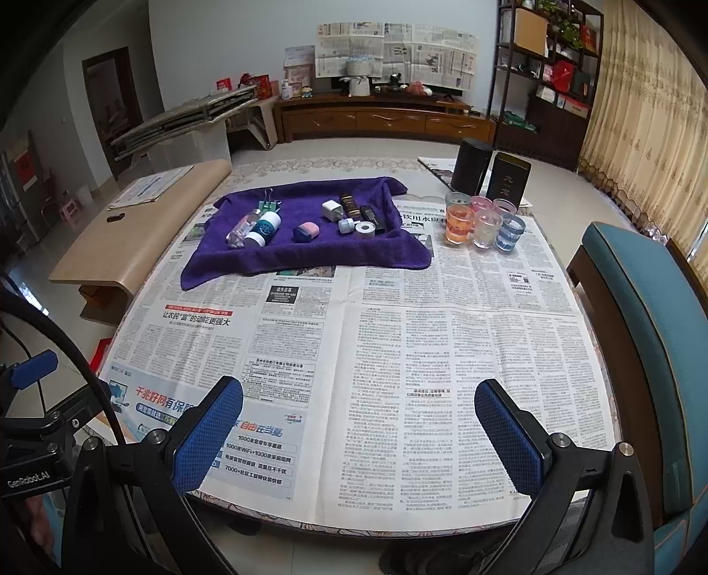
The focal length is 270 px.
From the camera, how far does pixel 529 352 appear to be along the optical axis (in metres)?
0.30

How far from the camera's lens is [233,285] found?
37.9 cm

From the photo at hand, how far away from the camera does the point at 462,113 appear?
5.753 feet

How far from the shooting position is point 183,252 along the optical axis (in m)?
0.44

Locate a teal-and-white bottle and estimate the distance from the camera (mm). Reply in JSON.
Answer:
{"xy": [265, 227], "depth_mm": 413}

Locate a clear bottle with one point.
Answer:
[241,230]

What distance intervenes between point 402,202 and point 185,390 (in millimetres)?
493

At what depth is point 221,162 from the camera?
2.085 ft

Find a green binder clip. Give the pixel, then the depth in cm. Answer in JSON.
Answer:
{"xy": [267, 204], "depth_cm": 48.1}

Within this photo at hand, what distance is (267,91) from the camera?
1712 mm

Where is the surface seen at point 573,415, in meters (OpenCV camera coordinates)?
(0.266, 0.141, 0.238)

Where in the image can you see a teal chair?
(641, 328)

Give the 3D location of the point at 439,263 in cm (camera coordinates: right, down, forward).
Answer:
(12.1, -5.8, 39.8)

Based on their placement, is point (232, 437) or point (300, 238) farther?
point (300, 238)

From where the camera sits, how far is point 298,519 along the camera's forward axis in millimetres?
193

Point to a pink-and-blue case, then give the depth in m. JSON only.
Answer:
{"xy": [305, 232], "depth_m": 0.416}

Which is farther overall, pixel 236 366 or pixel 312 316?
pixel 312 316

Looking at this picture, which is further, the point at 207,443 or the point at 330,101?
the point at 330,101

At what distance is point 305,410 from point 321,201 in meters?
0.40

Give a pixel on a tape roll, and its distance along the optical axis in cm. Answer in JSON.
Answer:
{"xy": [365, 230], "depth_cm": 40.1}

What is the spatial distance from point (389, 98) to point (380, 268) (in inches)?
78.93

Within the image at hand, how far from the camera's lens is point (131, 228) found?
0.44 m

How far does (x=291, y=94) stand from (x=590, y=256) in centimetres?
235.7
